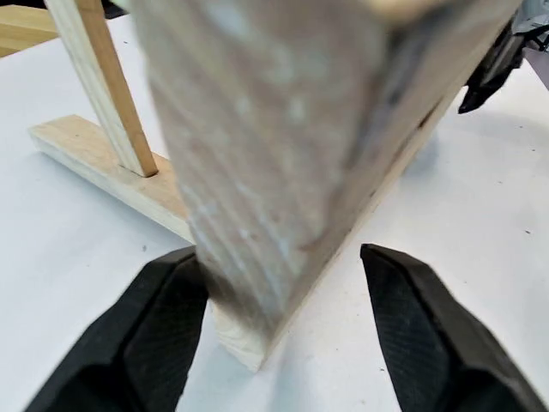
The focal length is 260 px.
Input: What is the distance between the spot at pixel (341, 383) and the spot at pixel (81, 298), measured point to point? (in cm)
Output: 14.4 cm
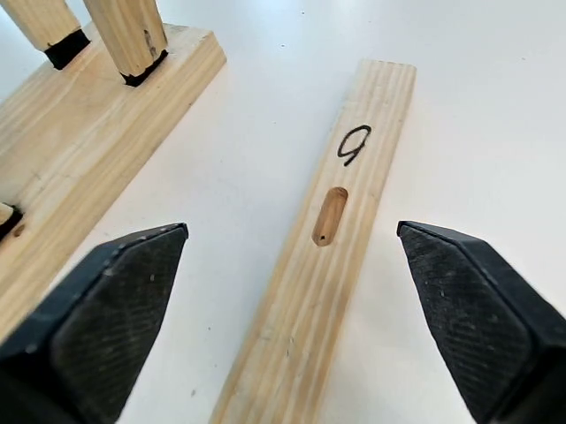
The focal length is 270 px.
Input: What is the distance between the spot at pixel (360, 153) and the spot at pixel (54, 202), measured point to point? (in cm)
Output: 17.6 cm
